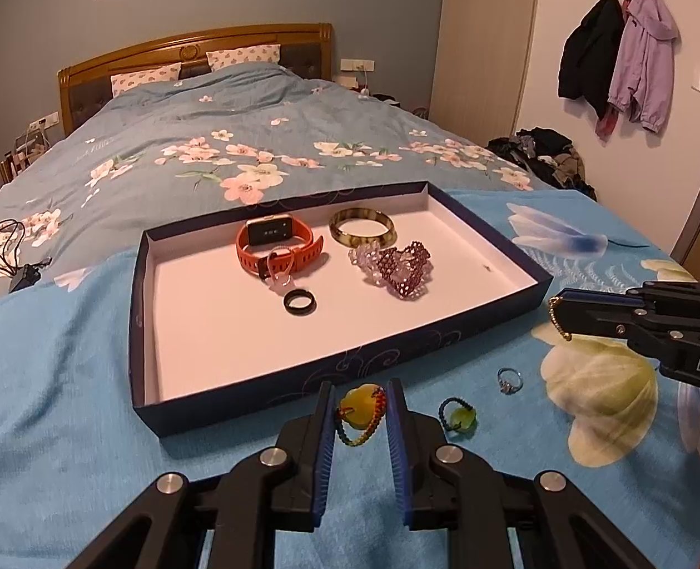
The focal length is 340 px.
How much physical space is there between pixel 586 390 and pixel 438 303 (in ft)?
0.434

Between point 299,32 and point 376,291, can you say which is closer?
point 376,291

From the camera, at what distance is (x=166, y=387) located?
18.3 cm

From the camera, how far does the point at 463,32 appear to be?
184.6 cm

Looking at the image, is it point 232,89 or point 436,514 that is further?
point 232,89

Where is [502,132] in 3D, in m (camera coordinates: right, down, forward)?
(0.953, -0.978, 1.866)

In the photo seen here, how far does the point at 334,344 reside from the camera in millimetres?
220

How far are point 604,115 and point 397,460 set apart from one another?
180.3cm

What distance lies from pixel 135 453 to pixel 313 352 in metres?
0.127

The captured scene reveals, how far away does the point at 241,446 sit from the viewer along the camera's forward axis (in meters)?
0.160

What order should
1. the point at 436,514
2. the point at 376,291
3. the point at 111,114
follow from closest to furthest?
1. the point at 436,514
2. the point at 376,291
3. the point at 111,114

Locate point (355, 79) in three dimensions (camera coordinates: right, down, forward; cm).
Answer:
(2.7, -146.3, 213.5)

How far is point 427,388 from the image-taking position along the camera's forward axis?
196 millimetres

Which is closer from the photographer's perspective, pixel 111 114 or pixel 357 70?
pixel 111 114

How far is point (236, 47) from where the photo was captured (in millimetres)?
1634

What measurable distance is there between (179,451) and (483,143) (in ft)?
7.831

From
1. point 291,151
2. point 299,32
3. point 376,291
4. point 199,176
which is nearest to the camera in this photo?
point 376,291

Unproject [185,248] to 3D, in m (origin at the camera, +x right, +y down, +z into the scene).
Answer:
(-0.150, -0.034, 0.287)

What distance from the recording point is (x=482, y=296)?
26.5 centimetres

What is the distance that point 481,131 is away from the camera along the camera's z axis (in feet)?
6.677

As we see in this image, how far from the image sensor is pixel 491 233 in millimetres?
298

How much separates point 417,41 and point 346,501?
9.152 ft

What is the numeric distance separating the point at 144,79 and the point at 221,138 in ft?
4.382
